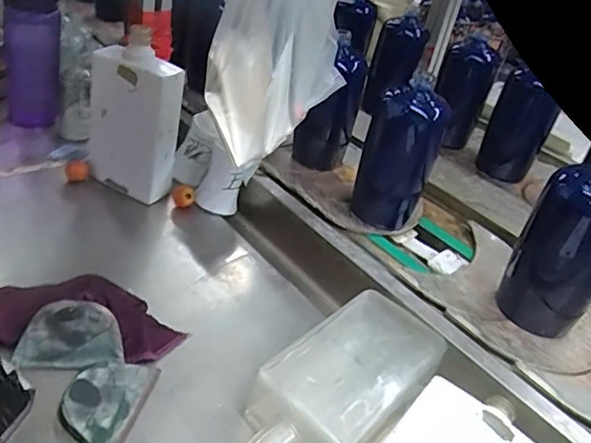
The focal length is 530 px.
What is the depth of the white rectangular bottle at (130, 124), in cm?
65.1
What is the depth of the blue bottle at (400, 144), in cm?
63.6
